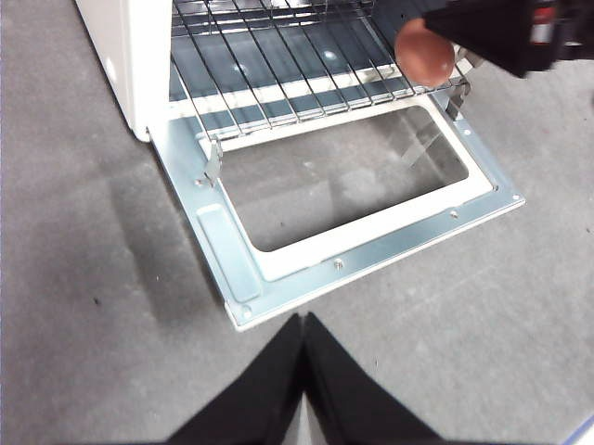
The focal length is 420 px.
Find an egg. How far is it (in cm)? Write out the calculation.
Pixel: (425, 51)
Edges: (398, 34), (448, 76)
Apparent span = sqrt((448 - 398)**2 + (76 - 34)**2) = 65 px
Real span ~ 5.2 cm
Distance = focal length * real span / apparent span = 420 * 5.2 / 65 = 33.6 cm
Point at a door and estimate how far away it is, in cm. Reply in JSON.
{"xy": [371, 251], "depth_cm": 33.0}
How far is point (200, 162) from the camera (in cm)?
32.4
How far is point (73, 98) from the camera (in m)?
0.349
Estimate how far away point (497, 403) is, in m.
0.338
